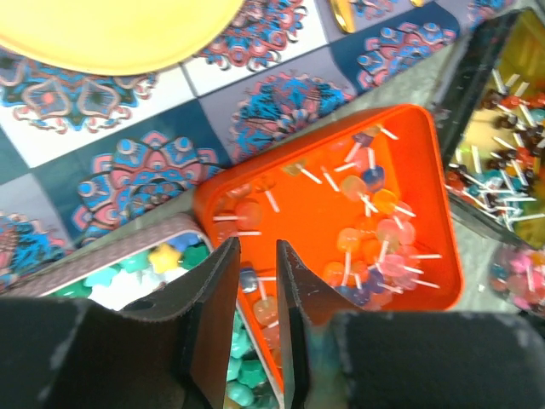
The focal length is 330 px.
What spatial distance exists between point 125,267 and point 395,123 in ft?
0.774

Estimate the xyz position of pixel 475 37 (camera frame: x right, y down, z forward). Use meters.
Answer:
(0.184, -0.152, 0.297)

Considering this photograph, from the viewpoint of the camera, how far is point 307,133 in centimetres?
27.5

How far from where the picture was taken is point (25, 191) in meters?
0.208

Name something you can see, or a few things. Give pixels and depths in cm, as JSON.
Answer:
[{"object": "pink tin", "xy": [111, 250], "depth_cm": 21.2}, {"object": "orange tin", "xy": [399, 136], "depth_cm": 28.3}]

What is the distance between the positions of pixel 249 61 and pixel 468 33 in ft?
0.680

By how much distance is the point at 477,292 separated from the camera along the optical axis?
0.394 m

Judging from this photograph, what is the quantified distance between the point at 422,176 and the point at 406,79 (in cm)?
9.5

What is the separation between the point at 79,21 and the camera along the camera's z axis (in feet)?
0.649

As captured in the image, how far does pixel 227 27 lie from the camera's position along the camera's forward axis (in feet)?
0.775

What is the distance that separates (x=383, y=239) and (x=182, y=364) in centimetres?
26.9

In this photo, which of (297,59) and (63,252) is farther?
(297,59)

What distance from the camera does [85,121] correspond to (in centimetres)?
21.4

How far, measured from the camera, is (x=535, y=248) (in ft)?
1.092

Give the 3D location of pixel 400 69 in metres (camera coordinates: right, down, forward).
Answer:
(0.109, -0.116, 0.280)

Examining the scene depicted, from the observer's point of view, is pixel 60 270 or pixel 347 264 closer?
pixel 60 270

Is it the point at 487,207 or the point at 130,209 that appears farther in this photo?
the point at 487,207

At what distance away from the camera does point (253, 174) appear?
0.211 meters
